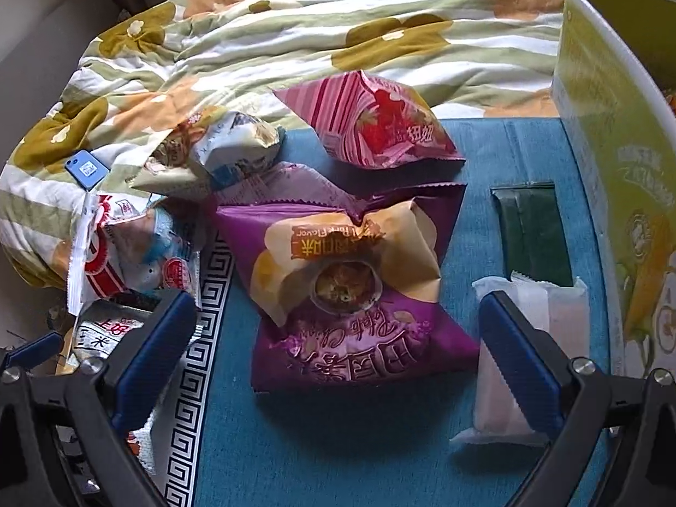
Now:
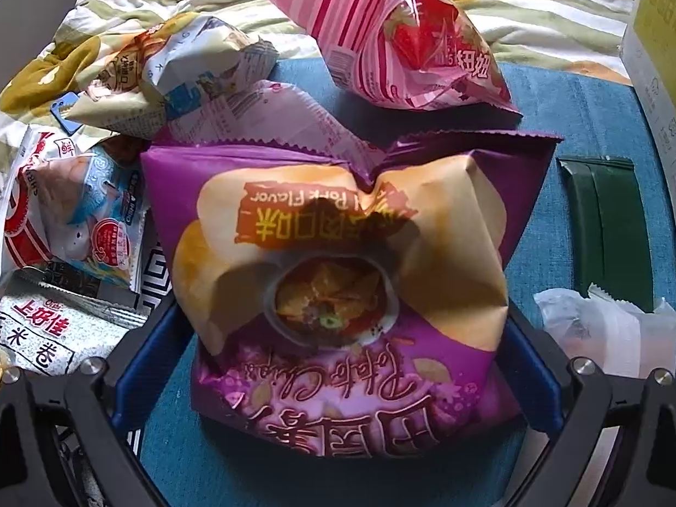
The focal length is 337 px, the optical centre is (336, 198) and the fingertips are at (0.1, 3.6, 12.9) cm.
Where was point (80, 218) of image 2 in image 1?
[152, 258]
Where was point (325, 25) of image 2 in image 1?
[319, 118]
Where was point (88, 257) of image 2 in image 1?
[159, 285]
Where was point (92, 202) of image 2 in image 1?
[161, 246]
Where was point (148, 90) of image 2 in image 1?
[196, 167]
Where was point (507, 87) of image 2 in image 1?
[452, 141]
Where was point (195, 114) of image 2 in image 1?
[237, 186]
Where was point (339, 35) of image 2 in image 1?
[329, 124]
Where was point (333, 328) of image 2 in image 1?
[347, 301]
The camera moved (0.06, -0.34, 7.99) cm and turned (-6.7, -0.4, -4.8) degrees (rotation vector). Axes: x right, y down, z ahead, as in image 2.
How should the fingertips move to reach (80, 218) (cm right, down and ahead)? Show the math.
Match in image 1: (152, 258)
Lens distortion: too large to triangulate
Estimated depth ≈ 13.7 cm
Right of the camera ≈ -13.3 cm
Down from the camera ≈ 1.0 cm
From the fingertips = (right, down, depth) − fingertips = (-13.3, 1.0, 13.7) − (0.1, 3.6, 12.9) = (-13.4, -2.6, 0.8) cm
Between the fingers? no
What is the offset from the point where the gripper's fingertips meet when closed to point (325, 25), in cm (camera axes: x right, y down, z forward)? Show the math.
Match in image 1: (319, 118)
Lens distortion: too large to triangulate
Estimated depth ≈ 13.6 cm
Right of the camera ≈ -0.5 cm
Down from the camera ≈ -7.7 cm
From the fingertips = (right, down, depth) − fingertips = (-0.5, -7.7, 13.6) − (0.1, 3.6, 12.9) = (-0.6, -11.3, 0.7) cm
Between the fingers? no
